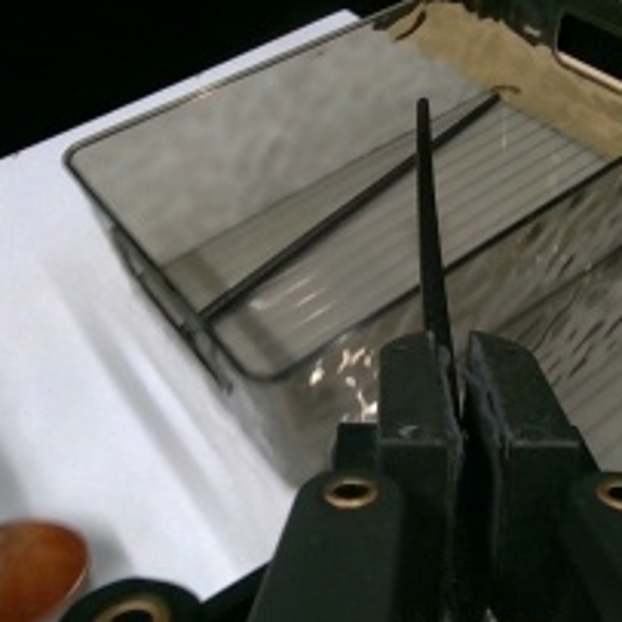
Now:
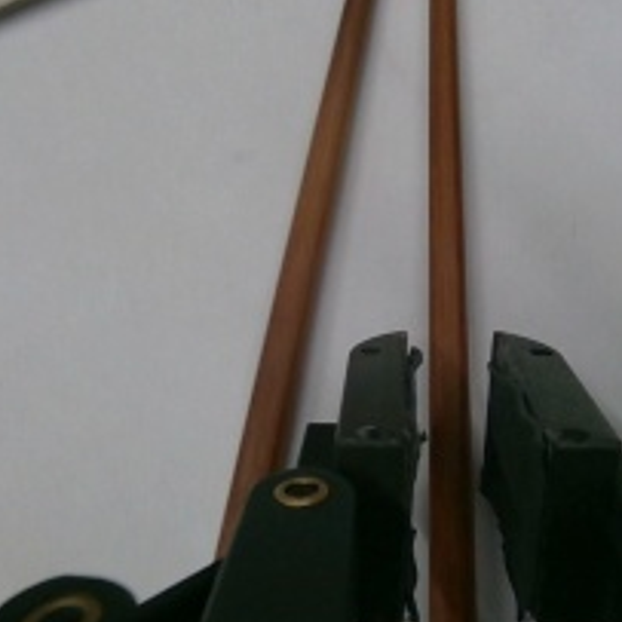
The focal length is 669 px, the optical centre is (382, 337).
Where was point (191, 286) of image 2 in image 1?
out of view
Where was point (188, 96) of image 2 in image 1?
out of view
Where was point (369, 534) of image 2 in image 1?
on the gripper
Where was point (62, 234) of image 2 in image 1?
out of view
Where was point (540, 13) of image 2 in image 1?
out of view
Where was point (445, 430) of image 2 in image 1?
moved
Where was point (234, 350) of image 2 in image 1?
out of view
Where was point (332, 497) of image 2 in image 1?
on the gripper
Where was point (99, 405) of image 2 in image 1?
out of view
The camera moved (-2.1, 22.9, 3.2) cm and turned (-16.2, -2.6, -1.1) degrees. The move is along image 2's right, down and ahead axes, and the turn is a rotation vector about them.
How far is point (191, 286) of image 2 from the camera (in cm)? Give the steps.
Same point in image 1: out of view, so can't triangulate
Depth ≈ 13.2 cm
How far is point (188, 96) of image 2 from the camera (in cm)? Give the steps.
Same point in image 1: out of view, so can't triangulate
Depth ≈ 15.2 cm
